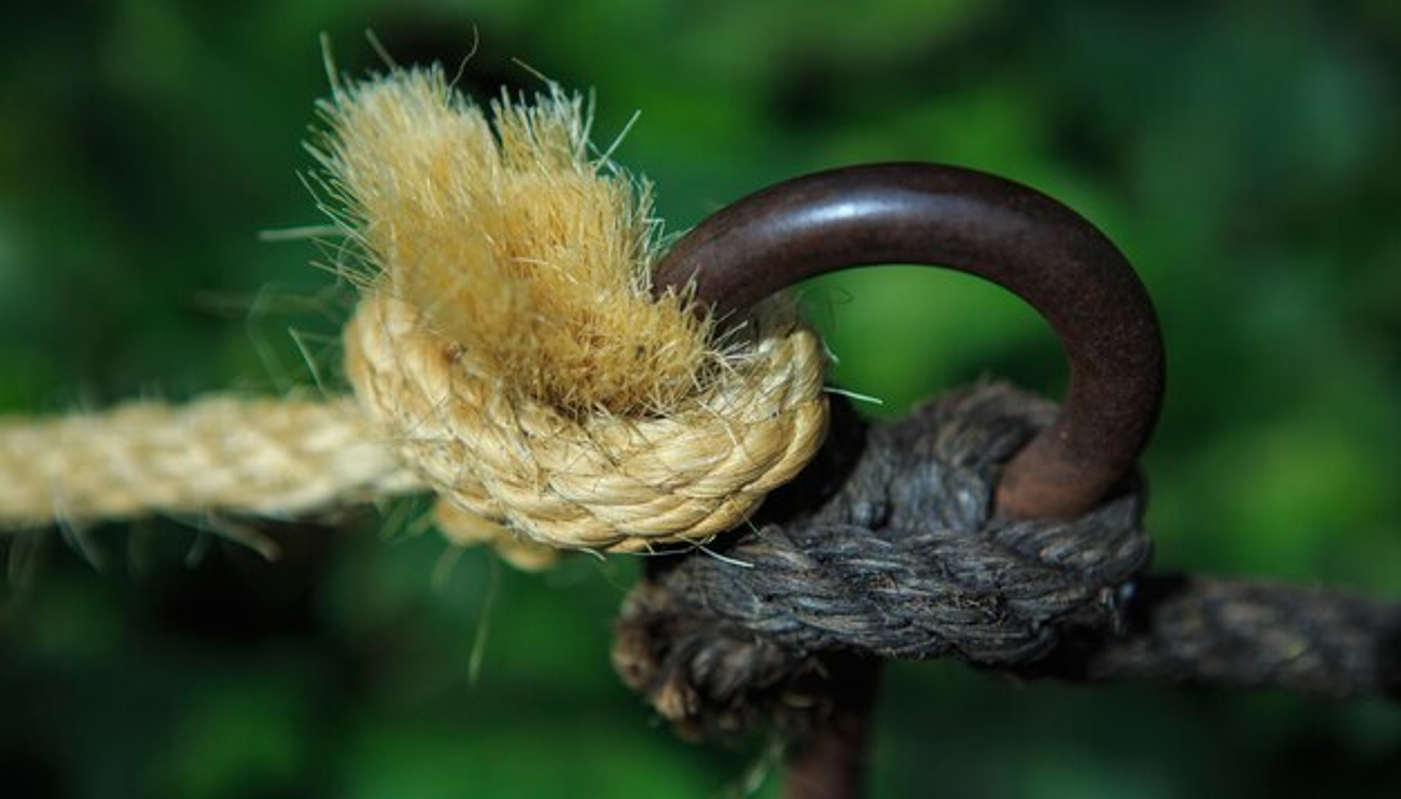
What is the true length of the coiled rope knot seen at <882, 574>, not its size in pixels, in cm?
~6.6 cm
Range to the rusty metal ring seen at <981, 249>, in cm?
~22.7 cm
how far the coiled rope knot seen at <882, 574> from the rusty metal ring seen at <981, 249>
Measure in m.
~0.043 m
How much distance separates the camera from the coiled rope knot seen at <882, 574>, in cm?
~24.8 cm
